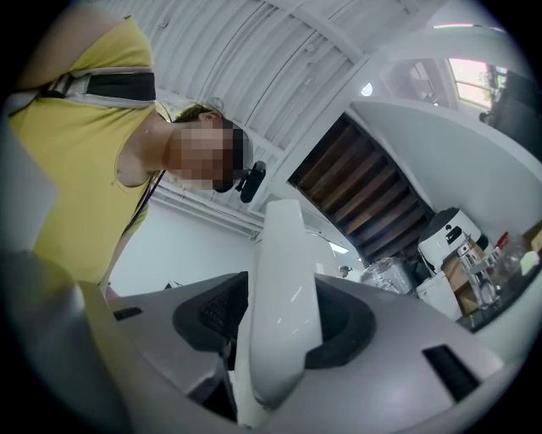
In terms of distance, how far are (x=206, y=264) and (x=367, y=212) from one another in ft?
8.790

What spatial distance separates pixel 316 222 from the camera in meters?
2.878

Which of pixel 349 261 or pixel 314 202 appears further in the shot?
pixel 349 261

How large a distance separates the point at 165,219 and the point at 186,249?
66.5 cm

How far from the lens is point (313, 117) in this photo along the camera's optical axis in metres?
1.304

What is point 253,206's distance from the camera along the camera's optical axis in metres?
2.133

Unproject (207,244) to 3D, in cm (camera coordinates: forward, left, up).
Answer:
(205.8, 112.4, -54.1)

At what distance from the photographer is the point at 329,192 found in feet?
6.330

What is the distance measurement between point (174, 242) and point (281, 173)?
6.519ft

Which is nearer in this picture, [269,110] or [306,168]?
[269,110]

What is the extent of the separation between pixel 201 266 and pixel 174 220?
930 mm

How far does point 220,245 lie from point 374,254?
2.802 m

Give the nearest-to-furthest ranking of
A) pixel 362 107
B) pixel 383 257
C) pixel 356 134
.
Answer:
1. pixel 362 107
2. pixel 356 134
3. pixel 383 257

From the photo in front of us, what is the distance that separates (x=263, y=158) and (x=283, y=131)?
0.501 meters

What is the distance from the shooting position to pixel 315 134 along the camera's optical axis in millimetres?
1435

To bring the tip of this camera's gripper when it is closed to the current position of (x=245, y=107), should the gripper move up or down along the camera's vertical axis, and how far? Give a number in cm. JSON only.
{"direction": "up", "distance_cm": 145.0}

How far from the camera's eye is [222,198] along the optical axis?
238.8 cm

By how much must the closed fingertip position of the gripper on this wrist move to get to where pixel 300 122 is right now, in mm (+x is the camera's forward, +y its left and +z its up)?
(1437, -392, 1318)

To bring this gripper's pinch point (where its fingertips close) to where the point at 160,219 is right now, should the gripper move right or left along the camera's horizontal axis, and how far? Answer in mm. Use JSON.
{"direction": "left", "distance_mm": 1880}

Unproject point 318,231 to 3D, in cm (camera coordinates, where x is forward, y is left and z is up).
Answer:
(297.6, -109.8, -44.4)

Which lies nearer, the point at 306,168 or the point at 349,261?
the point at 306,168

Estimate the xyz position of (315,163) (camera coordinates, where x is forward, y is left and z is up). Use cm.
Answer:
(177.1, -63.5, 74.4)

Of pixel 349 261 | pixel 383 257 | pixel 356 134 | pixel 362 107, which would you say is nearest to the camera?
pixel 362 107

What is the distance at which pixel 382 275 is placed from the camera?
3.211ft

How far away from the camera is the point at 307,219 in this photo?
2.778 meters

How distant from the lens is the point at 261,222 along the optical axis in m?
2.489

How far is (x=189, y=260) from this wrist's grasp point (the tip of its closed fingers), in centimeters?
216.0
